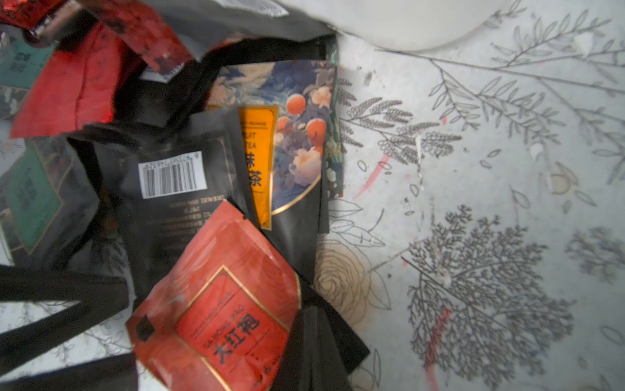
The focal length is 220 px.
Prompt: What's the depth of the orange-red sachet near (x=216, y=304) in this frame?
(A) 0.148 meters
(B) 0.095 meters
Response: (B) 0.095 meters

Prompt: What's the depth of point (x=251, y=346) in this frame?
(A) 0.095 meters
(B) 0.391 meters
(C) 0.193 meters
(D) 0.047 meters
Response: (A) 0.095 meters

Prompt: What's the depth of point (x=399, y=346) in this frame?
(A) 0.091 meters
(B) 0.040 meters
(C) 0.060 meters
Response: (A) 0.091 meters

